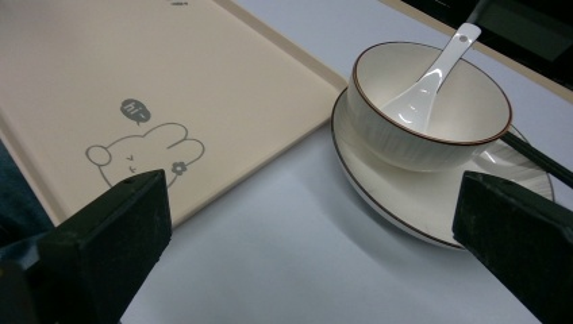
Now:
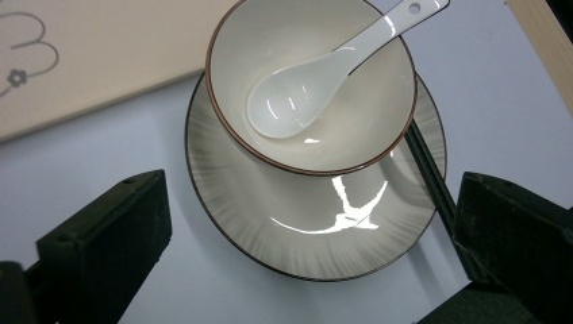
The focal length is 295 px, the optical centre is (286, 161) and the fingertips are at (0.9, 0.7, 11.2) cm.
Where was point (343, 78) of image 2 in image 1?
[434, 96]
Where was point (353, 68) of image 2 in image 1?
[439, 86]
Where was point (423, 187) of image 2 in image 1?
[523, 164]
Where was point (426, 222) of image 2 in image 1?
[548, 184]
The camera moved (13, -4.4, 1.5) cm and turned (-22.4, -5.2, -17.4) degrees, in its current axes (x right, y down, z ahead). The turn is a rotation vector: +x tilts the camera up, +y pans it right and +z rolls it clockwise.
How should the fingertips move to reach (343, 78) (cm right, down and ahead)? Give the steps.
Same point in image 1: (434, 96)
Lens distortion: small
With the camera's turn undone = (434, 96) rotated by (22.4, 5.2, 17.4) degrees = (531, 17)
Shift in x = 531 - 343 = 188 px
Pixels from centre = 531 - 286 = 245 px
Depth = (focal length * move right - pixels from centre * move ahead) / shift = (295 * 13 - 245 * 1.5) / 188 = (3835 - 367.5) / 188 = 3467.5 / 188 = 18.4 cm
Right of the camera = (x - centre x) * depth / focal length = (343 - 286) * 18.4 / 295 = 3.6 cm
Down from the camera = (y - centre y) * depth / focal length = (78 - 161) * 18.4 / 295 = -5.2 cm
Offset = (right, down, depth) - fingertips = (3.6, -5.2, 18.4) - (0.9, 0.7, 11.2) = (2.7, -5.9, 7.2) cm
Between the fingers? no
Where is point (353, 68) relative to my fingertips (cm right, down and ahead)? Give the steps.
Same point in image 1: (439, 86)
Lens distortion: small
With the camera's turn undone = (439, 86) rotated by (22.4, 5.2, 17.4) degrees = (545, 6)
Shift in x = 545 - 353 = 192 px
Pixels from centre = 545 - 286 = 259 px
Depth = (focal length * move right - pixels from centre * move ahead) / shift = (295 * 13 - 259 * 1.5) / 192 = (3835 - 388.5) / 192 = 3446.5 / 192 = 18.0 cm
Right of the camera = (x - centre x) * depth / focal length = (353 - 286) * 18.0 / 295 = 4.1 cm
Down from the camera = (y - centre y) * depth / focal length = (68 - 161) * 18.0 / 295 = -5.7 cm
Offset = (right, down, depth) - fingertips = (4.1, -5.7, 18.0) - (0.9, 0.7, 11.2) = (3.2, -6.4, 6.8) cm
Between the fingers? no
